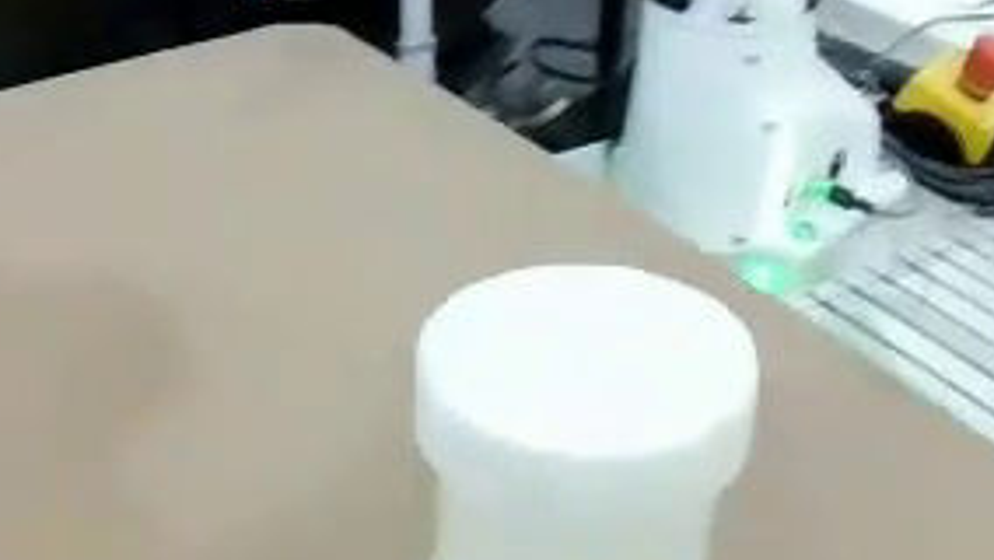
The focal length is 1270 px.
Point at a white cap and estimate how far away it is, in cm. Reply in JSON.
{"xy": [596, 383], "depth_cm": 18.1}
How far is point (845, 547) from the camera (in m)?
0.383
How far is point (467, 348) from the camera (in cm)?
19.1
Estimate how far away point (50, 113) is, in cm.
72.3
